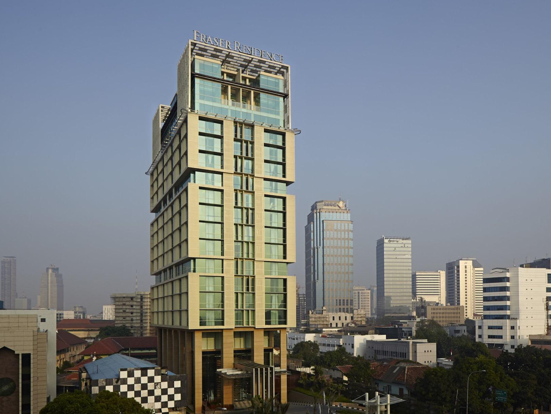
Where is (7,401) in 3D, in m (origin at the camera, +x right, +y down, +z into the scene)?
(-25.85, 18.70, 55.26)

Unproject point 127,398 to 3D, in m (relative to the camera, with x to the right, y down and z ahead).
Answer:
(-14.68, 18.96, 56.48)

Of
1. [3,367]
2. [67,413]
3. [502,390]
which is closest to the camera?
[67,413]

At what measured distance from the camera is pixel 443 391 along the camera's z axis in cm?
7156

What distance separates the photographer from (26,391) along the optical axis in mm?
56113

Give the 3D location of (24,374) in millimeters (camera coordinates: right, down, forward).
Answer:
(-24664, 16499, 56373)

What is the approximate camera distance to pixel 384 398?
7153cm

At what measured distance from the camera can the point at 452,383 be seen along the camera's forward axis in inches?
2850

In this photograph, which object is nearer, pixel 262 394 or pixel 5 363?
pixel 5 363

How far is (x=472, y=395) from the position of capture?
71304 millimetres

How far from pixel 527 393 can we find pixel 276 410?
3477cm

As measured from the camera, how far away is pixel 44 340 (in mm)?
58145

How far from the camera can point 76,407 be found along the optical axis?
47.3m

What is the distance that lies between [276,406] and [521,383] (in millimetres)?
34911

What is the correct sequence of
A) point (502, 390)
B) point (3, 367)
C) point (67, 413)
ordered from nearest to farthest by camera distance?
1. point (67, 413)
2. point (3, 367)
3. point (502, 390)

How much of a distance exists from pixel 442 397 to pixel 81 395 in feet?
147

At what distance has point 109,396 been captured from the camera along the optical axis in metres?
51.3

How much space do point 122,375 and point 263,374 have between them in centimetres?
2241

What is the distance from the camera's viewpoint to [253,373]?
78030 mm

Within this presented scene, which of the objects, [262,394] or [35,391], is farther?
[262,394]

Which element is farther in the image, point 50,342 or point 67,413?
point 50,342

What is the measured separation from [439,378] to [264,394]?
2371cm

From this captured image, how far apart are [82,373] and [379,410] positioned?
40133 millimetres
